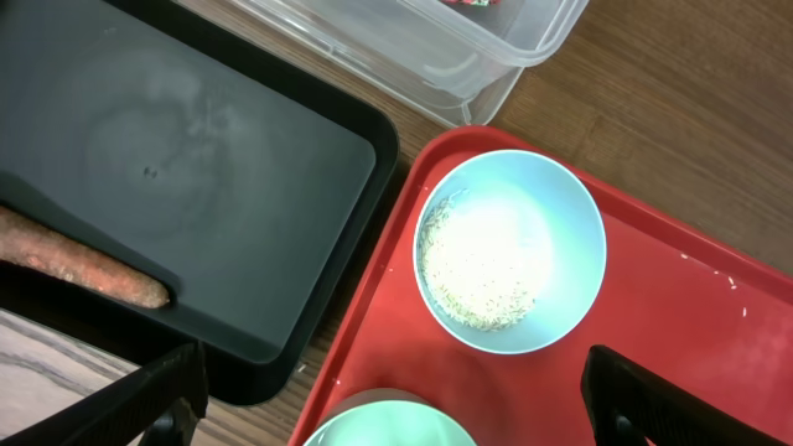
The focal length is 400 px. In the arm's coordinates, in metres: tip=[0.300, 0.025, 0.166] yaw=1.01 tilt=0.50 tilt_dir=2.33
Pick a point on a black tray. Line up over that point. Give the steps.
Black tray: at (212, 162)
Spot straight below the gripper: (361, 283)
Gap right in the picture ~ -0.094 m
Gap up in the picture ~ 0.076 m
Picture right, in the arm's axes = (cos(yaw), sin(yaw)) = (cos(1.01), sin(1.01)) = (0.532, 0.847)
Picture up, in the arm's axes = (-sin(yaw), cos(yaw)) = (-0.847, 0.532)
Move = gap right * picture right + gap up * picture up = -0.094 * (0.532, 0.847) + 0.076 * (-0.847, 0.532) = (-0.114, -0.039) m
Target = tip + move = (0.300, 0.025) + (-0.114, -0.039) = (0.186, -0.014) m
Distance to move = sqrt((-0.114)**2 + (-0.039)**2) = 0.120 m
Lined up before moving (within 0.02 m)? 0.120 >= 0.02, so no
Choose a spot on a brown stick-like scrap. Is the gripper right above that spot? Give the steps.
Brown stick-like scrap: at (74, 263)
Spot straight below the gripper: (361, 283)
Gap right in the picture ~ -0.162 m
Gap up in the picture ~ 0.014 m
Picture right, in the arm's axes = (cos(yaw), sin(yaw)) = (cos(1.01), sin(1.01)) = (0.532, 0.847)
Picture up, in the arm's axes = (-sin(yaw), cos(yaw)) = (-0.847, 0.532)
Move = gap right * picture right + gap up * picture up = -0.162 * (0.532, 0.847) + 0.014 * (-0.847, 0.532) = (-0.098, -0.130) m
Target = tip + move = (0.300, 0.025) + (-0.098, -0.130) = (0.202, -0.105) m
Distance to move = sqrt((-0.098)**2 + (-0.130)**2) = 0.163 m
Lined up (within 0.02 m)? 0.163 >= 0.02, so no
